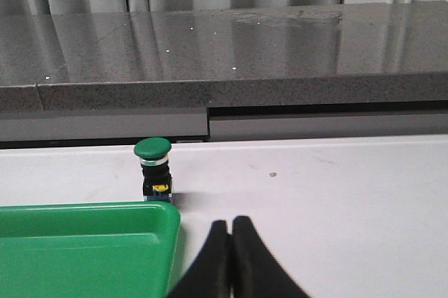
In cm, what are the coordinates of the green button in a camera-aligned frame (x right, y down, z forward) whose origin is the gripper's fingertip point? (-8.1, -2.7, 27.2)
